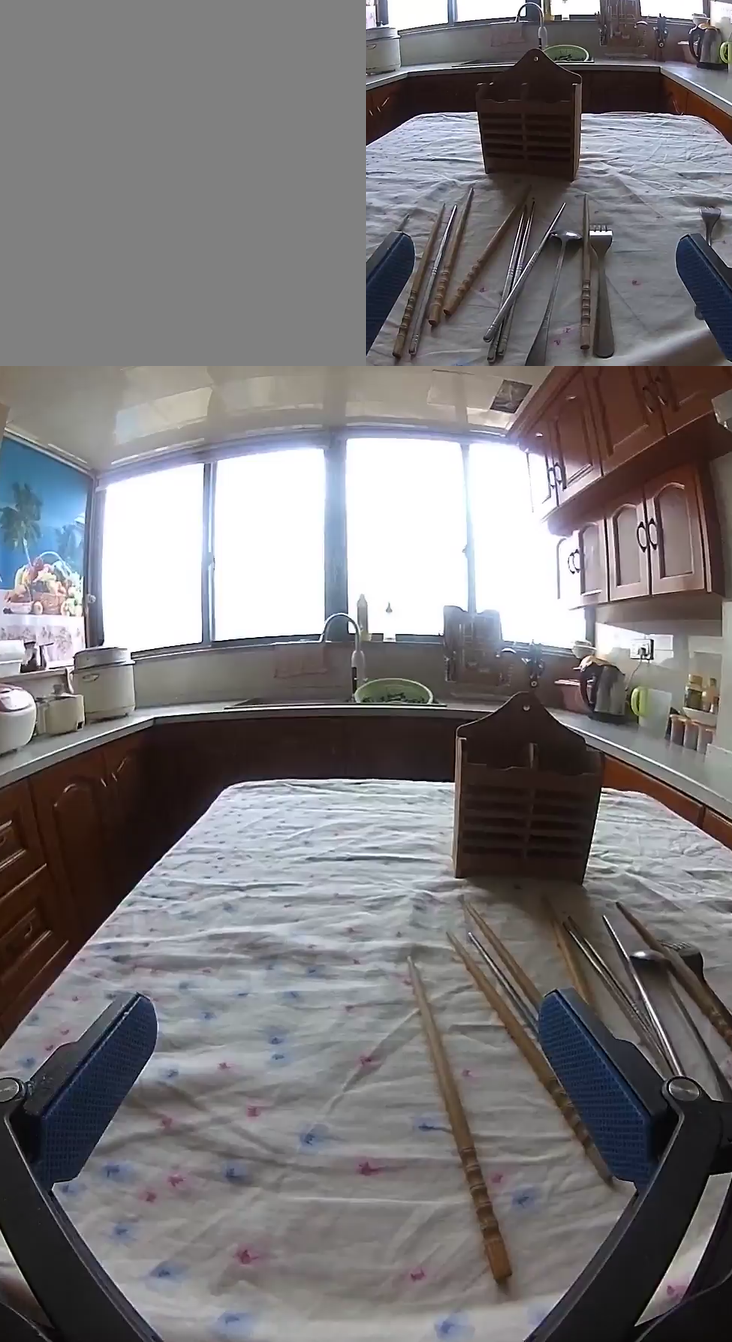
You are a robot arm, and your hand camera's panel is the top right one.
Quick check: width of the wooden utensil holder near (529,122)? Answer: 15.3 cm
Compare the depth of the cloth-covered table near (665,161) and the fork near (601,282); which is closer to the camera? Answer: The fork
How long would a straight line from the wooden utensil holder near (529,122) to the cloth-covered table near (665,161) be? Answer: 23.8 cm
i need the depth for the wooden utensil holder near (529,122) Answer: 44.3 cm
